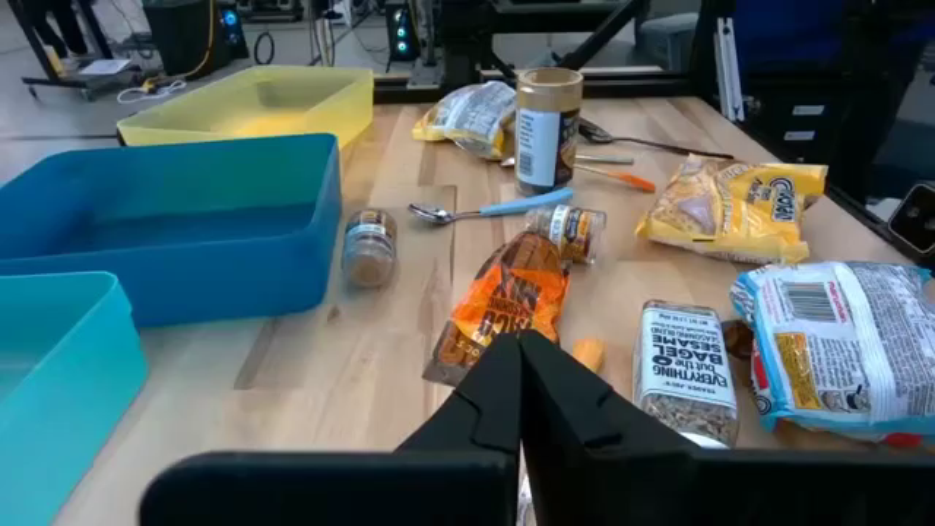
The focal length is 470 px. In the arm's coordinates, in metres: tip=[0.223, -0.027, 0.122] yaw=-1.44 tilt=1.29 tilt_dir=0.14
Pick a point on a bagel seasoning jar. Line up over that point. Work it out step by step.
Bagel seasoning jar: at (682, 371)
Going straight down, the gripper lands: below the image
Error right in the image ≈ 0.091 m
Error up in the image ≈ 0.081 m
Image right, in the arm's axes = (cos(yaw), sin(yaw)) = (cos(-1.44), sin(-1.44)) = (0.130, -0.991)
Image up, in the arm's axes = (-sin(yaw), cos(yaw)) = (0.991, 0.130)
Move = error right * image right + error up * image up = 0.091 * (0.130, -0.991) + 0.081 * (0.991, 0.130) = (0.092, -0.080) m
New position = tip + move = (0.223, -0.027) + (0.092, -0.080) = (0.315, -0.107) m
Length of the move = sqrt(0.092^2 + (-0.080)^2) = 0.122 m
Already lined up (within 0.02 m)? 0.122 >= 0.02, so no
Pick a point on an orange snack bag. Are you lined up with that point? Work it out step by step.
Orange snack bag: at (503, 298)
Going straight down, the gripper lands: below the image
Error right in the image ≈ 0.008 m
Error up in the image ≈ 0.164 m
Image right, in the arm's axes = (cos(yaw), sin(yaw)) = (cos(-1.44), sin(-1.44)) = (0.130, -0.991)
Image up, in the arm's axes = (-sin(yaw), cos(yaw)) = (0.991, 0.130)
Move = error right * image right + error up * image up = 0.008 * (0.130, -0.991) + 0.164 * (0.991, 0.130) = (0.164, 0.013) m
New position = tip + move = (0.223, -0.027) + (0.164, 0.013) = (0.387, -0.014) m
Length of the move = sqrt(0.164^2 + 0.013^2) = 0.165 m
Lined up (within 0.02 m)? 0.165 >= 0.02, so no
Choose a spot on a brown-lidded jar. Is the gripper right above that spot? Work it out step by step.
Brown-lidded jar: at (548, 124)
Going straight down, the gripper lands: below the image
Error right in the image ≈ 0.057 m
Error up in the image ≈ 0.339 m
Image right, in the arm's axes = (cos(yaw), sin(yaw)) = (cos(-1.44), sin(-1.44)) = (0.130, -0.991)
Image up, in the arm's axes = (-sin(yaw), cos(yaw)) = (0.991, 0.130)
Move = error right * image right + error up * image up = 0.057 * (0.130, -0.991) + 0.339 * (0.991, 0.130) = (0.343, -0.012) m
New position = tip + move = (0.223, -0.027) + (0.343, -0.012) = (0.566, -0.039) m
Length of the move = sqrt(0.343^2 + (-0.012)^2) = 0.343 m
Lined up (within 0.02 m)? 0.343 >= 0.02, so no
